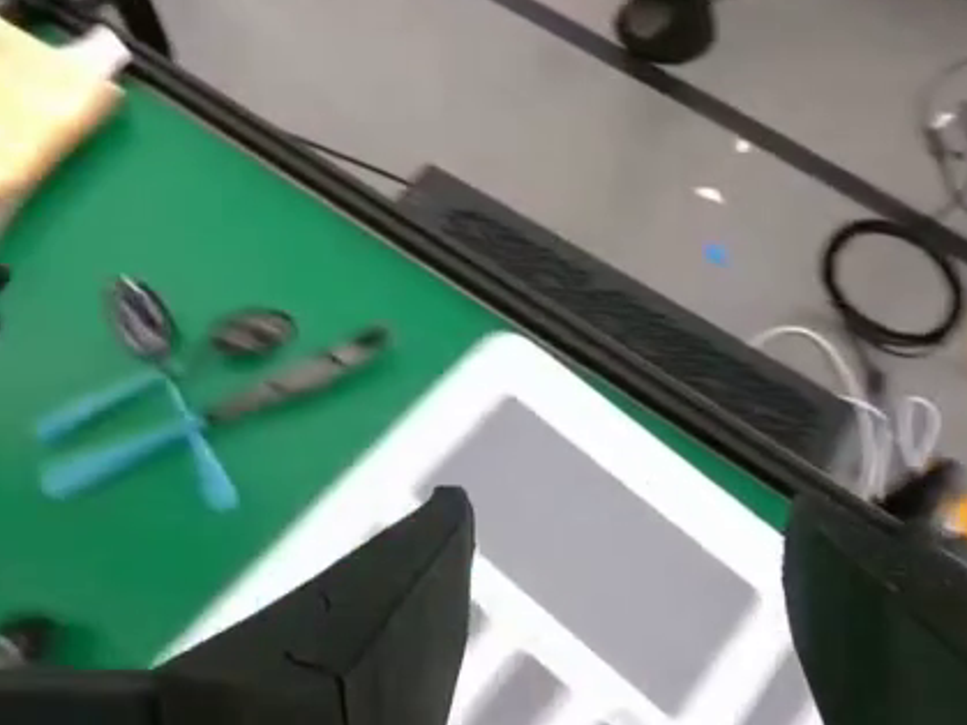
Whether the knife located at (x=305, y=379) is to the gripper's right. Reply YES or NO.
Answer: NO
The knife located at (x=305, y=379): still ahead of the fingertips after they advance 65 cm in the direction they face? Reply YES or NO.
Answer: NO
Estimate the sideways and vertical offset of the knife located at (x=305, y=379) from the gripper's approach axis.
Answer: 17.8 cm to the left / 11.2 cm down
